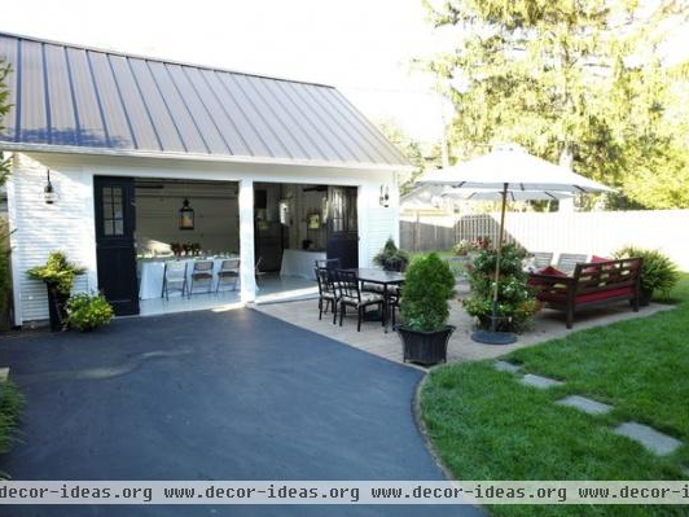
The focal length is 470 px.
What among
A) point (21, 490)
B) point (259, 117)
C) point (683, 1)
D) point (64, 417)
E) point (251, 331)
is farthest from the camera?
point (683, 1)

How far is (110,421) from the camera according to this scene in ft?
13.1

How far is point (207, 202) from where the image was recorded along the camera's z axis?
50.7 ft

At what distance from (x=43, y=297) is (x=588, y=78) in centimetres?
1545

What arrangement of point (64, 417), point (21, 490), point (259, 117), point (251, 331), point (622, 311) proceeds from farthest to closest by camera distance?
point (259, 117) > point (622, 311) > point (251, 331) > point (64, 417) > point (21, 490)

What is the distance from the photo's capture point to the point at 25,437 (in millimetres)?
3663

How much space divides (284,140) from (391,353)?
5605mm

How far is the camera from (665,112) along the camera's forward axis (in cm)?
1507

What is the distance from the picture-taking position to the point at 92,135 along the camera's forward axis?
763 centimetres

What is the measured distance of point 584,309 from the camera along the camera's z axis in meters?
7.65

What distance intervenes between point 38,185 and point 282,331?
457cm

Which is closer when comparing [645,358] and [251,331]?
[645,358]

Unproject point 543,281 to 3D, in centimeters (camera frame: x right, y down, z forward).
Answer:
(324, 38, 779)

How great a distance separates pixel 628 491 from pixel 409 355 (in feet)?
9.22

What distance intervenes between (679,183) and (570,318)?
14.5 metres

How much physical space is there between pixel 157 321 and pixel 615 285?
7814 millimetres

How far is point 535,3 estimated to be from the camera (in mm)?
15188

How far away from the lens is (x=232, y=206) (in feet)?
52.2

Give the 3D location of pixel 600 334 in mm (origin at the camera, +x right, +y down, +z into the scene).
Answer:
(3642, 1089, 6824)

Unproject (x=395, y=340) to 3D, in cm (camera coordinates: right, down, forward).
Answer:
(72, 115, 665)

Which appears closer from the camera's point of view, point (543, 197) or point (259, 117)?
point (543, 197)

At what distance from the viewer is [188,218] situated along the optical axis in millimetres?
14981

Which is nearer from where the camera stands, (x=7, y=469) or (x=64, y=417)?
(x=7, y=469)
